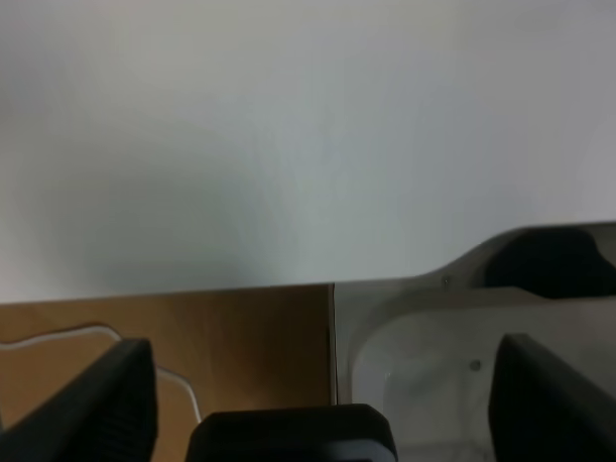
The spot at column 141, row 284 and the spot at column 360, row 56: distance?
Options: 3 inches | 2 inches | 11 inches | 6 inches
6 inches

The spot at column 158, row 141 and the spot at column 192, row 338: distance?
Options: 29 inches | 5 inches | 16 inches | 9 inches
5 inches

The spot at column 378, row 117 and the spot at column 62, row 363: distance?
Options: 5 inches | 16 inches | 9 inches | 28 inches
9 inches

